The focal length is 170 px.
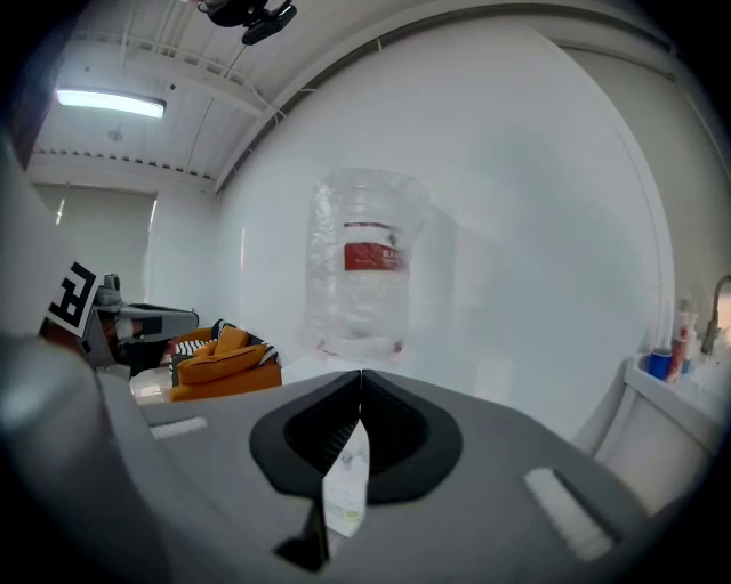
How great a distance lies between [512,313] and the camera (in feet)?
1.232

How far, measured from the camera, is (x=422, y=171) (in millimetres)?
517

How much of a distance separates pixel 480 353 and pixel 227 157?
343.6 cm

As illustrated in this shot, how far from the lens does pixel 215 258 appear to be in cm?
224.8

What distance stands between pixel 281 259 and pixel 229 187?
2.278m

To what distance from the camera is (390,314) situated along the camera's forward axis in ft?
1.159

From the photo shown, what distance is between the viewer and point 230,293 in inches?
65.97

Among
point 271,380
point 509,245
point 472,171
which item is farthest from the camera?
point 271,380

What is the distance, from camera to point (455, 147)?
447 mm

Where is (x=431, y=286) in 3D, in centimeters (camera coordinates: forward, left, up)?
(50.3, -21.3, -0.5)

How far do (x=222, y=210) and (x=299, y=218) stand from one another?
7.849ft

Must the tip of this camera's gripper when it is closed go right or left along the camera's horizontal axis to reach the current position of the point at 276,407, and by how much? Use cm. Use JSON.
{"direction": "left", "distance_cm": 3.1}

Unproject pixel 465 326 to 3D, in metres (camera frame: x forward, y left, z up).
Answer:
(0.445, -0.300, -0.120)

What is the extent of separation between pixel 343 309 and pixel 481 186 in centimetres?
53.2

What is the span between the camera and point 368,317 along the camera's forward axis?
0.348 m

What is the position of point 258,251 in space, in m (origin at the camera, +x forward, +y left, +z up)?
(1.215, 0.799, 0.263)

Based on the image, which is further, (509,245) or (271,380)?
(271,380)

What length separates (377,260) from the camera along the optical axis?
34.1cm

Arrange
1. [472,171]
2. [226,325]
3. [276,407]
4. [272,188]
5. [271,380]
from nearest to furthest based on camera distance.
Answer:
[276,407] < [472,171] < [271,380] < [272,188] < [226,325]

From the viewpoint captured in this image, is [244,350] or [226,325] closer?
[244,350]

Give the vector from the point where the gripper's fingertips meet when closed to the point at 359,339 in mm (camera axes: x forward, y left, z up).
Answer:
(257, -2, -65)

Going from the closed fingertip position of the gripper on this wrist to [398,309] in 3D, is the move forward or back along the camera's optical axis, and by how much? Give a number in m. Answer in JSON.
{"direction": "forward", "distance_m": 0.255}

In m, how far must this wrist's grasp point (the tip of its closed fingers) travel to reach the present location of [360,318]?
0.244

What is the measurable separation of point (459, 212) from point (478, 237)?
94mm

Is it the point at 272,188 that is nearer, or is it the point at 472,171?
the point at 472,171

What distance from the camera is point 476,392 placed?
16.14 inches

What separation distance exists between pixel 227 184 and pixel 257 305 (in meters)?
2.416
